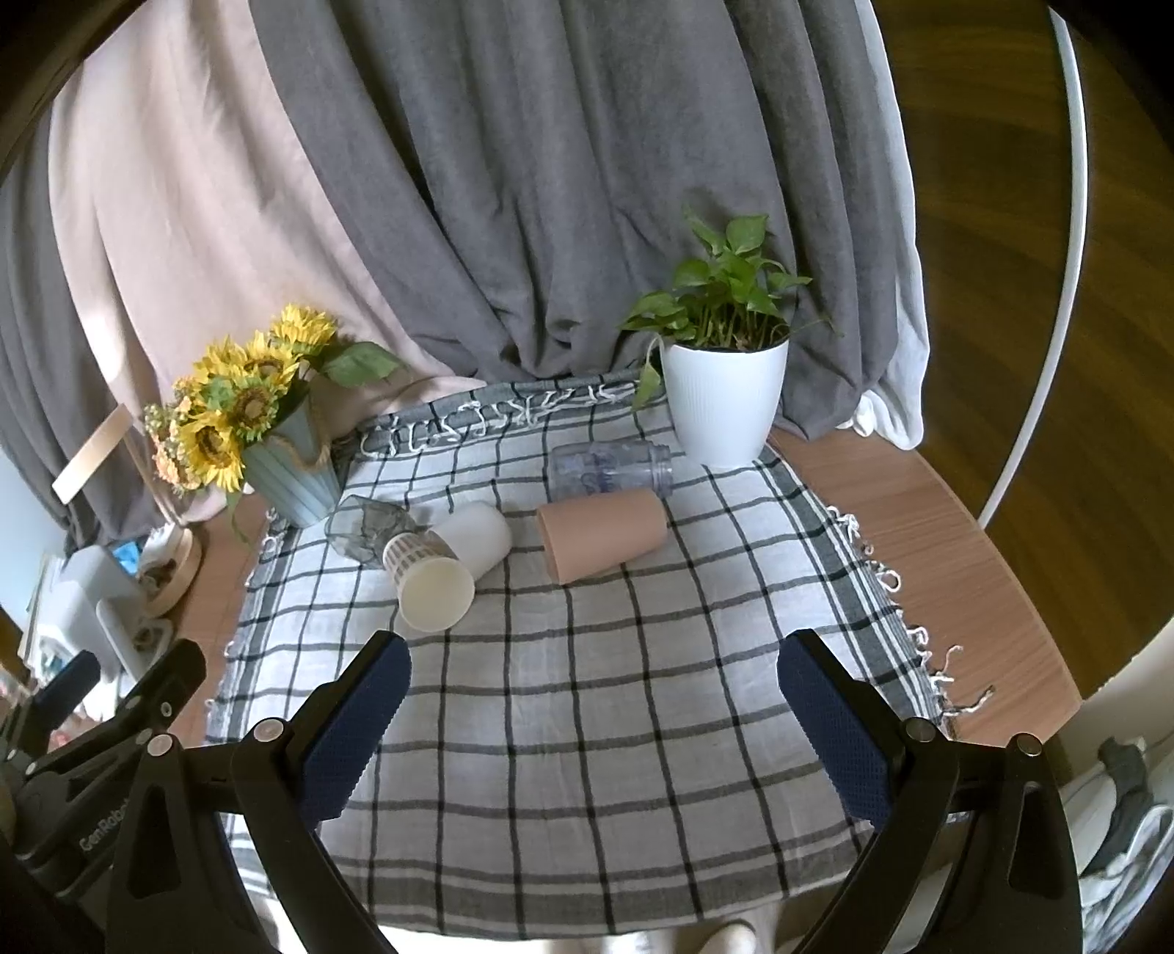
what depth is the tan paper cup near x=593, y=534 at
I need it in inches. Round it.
Roughly 15 in
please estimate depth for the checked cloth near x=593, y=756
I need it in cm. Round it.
Roughly 30 cm
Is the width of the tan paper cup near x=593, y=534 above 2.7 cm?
Yes
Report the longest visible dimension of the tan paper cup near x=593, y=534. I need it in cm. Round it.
Roughly 11 cm
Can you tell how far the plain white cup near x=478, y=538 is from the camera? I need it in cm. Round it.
Roughly 40 cm
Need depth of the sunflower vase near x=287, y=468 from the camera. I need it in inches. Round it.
Roughly 18 in
